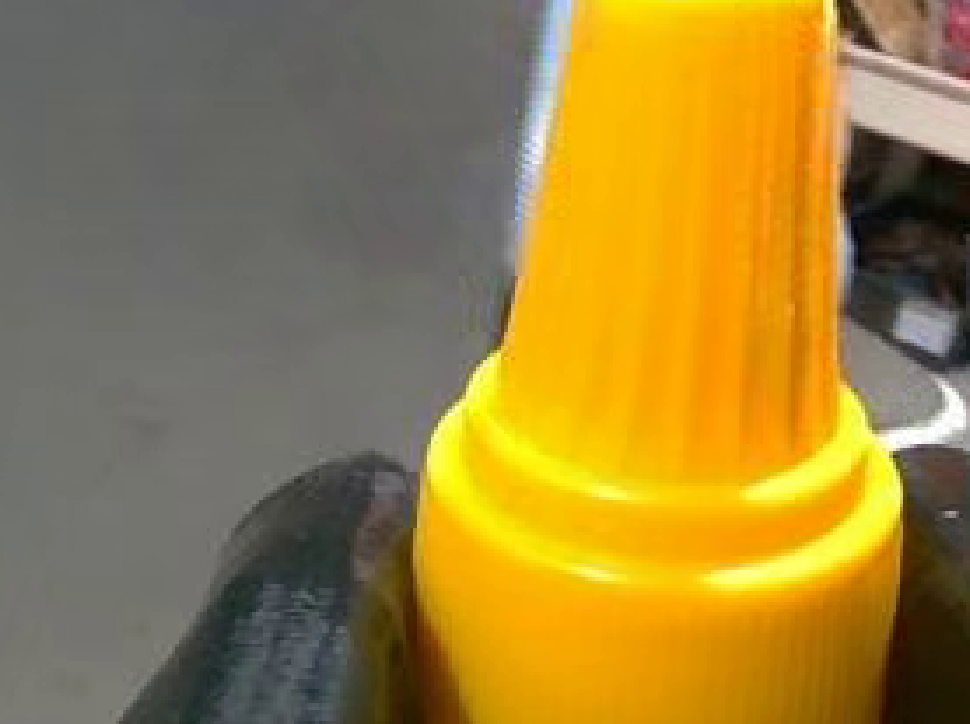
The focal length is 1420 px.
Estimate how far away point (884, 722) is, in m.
0.086
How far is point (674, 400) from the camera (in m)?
0.071
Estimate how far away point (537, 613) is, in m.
0.074
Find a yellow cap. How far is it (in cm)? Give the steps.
Pixel: (660, 494)
Edges: (446, 419), (863, 419)
Apparent span = 863 − 446 = 417 px
Actual span ≈ 2.3 cm
Depth = focal length × actual span ÷ apparent span = 1420 × 2.3 ÷ 417 = 7.8 cm
